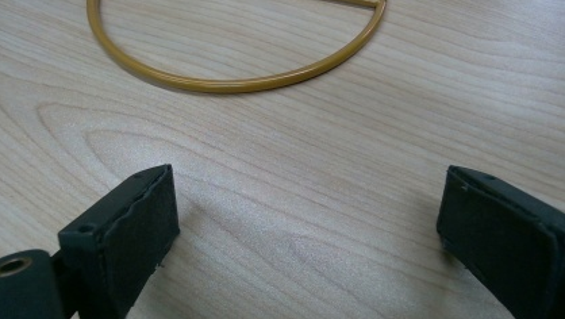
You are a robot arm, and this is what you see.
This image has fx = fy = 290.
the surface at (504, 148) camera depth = 144 mm
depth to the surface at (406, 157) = 142 mm
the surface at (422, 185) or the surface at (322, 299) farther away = The surface at (422, 185)
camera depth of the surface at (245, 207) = 130 mm
